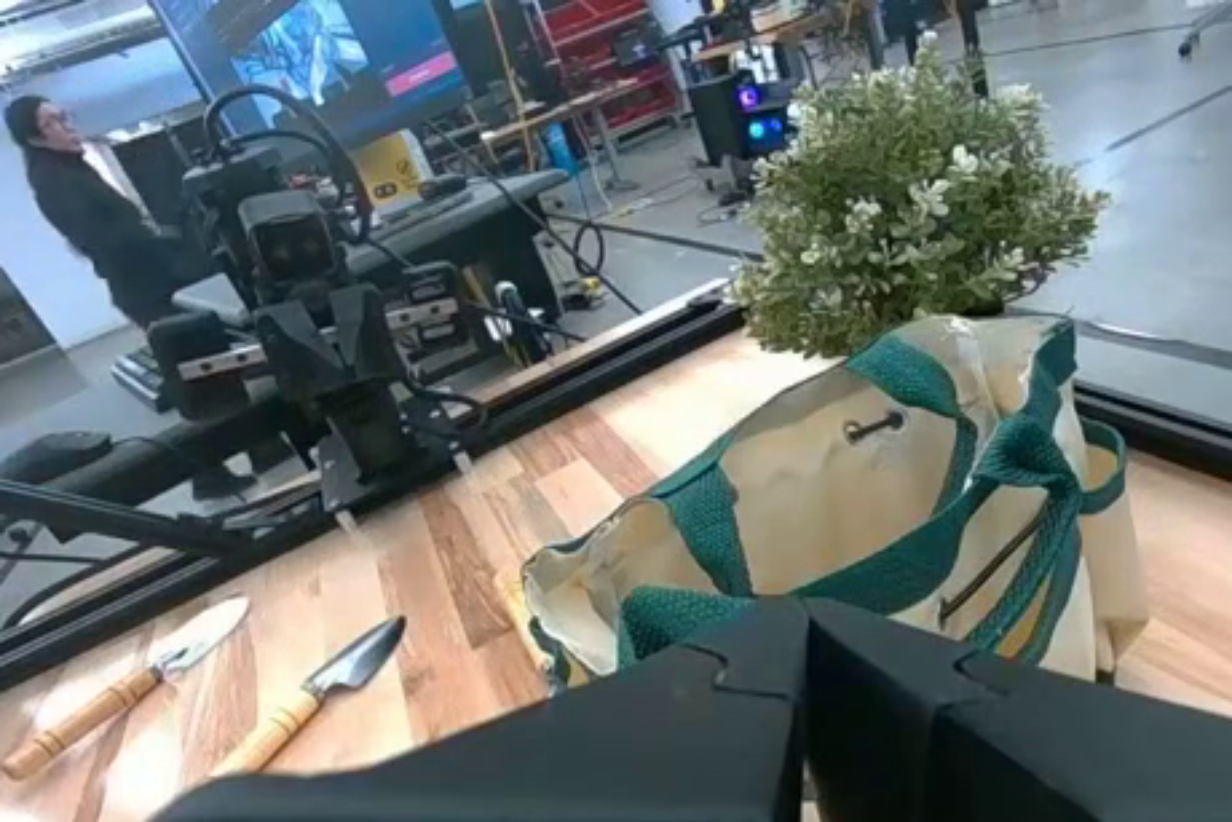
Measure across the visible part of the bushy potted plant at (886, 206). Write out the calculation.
Physical size ≈ 15.3 cm
Opposite edges: (764, 252), (1048, 147)
Size in pixels = √((1048 - 764)² + (252 - 147)²) = 303 px
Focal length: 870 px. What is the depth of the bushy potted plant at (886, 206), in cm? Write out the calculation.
Depth = focal length × physical size / size in pixels = 870 × 15.3 / 303 = 43.9 cm
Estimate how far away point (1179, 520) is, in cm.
41.1
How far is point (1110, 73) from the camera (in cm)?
500.9
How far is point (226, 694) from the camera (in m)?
0.549
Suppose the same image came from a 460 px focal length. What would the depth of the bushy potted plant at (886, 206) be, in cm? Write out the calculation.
Depth = focal length × physical size / size in pixels = 460 × 15.3 / 303 = 23.2 cm
